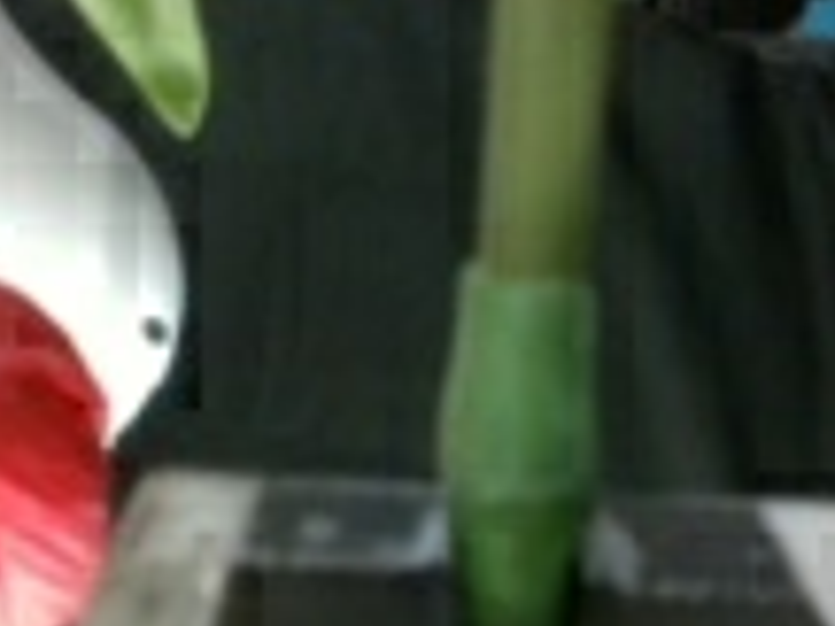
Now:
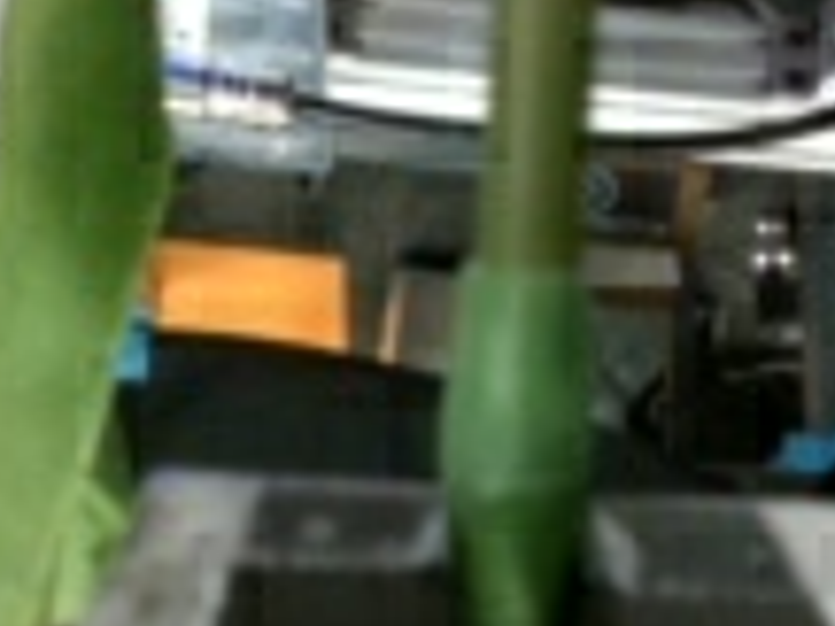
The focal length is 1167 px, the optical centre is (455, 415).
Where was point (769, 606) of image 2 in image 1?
on the gripper
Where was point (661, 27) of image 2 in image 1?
out of view
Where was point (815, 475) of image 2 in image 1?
out of view
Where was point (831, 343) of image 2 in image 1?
out of view
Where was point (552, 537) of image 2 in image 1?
on the gripper
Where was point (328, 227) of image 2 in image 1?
out of view
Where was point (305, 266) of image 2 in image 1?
out of view
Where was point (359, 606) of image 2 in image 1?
on the gripper
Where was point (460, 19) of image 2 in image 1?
out of view
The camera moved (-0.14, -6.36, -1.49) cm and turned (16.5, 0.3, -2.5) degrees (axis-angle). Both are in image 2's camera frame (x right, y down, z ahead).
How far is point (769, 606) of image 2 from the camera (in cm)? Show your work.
Same point in image 1: it moves with the camera, so can't triangulate
Depth by eye ≈ 5.8 cm
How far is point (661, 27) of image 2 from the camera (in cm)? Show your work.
Same point in image 1: out of view, so can't triangulate
Depth by eye ≈ 59.3 cm
